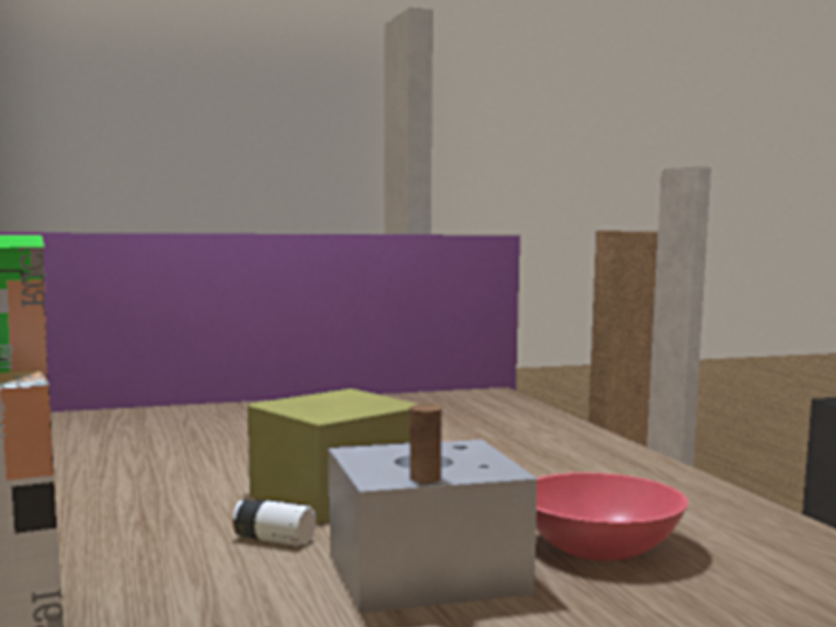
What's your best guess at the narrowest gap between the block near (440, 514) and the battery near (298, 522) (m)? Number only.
0.021
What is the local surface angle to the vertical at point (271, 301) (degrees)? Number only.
0
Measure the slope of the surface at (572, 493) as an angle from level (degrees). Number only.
60
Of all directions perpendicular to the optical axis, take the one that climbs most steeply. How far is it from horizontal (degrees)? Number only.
84
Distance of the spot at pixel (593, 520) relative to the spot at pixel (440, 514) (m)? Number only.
0.105
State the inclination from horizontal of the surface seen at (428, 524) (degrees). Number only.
90
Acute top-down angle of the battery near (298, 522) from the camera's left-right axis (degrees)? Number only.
23
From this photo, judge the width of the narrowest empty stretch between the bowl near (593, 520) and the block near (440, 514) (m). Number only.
0.017
